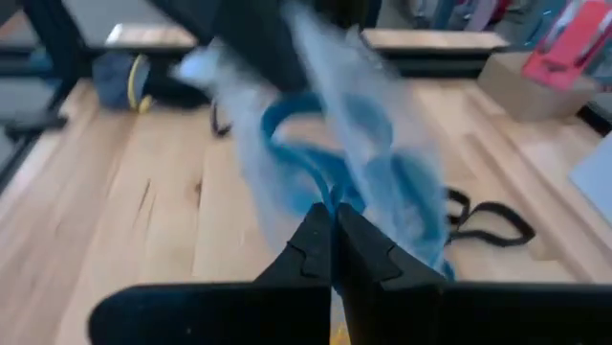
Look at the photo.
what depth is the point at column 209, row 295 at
3.5 centimetres.

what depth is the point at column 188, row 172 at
32.6 centimetres.

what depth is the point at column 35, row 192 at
29.4 centimetres.

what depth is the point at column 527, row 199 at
33.6 centimetres.

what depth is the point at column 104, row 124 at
36.8 centimetres.

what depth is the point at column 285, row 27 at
8.7 centimetres.

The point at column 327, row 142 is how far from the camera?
37.4 centimetres.

